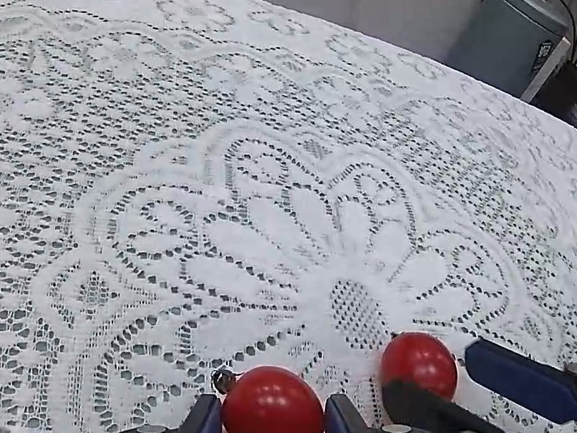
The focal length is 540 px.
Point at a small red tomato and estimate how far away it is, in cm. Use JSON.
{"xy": [413, 357], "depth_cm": 19.6}
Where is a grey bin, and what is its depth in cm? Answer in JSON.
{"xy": [512, 33], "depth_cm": 123.8}
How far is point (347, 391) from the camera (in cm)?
20.5
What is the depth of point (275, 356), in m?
0.201
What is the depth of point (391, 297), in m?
0.244
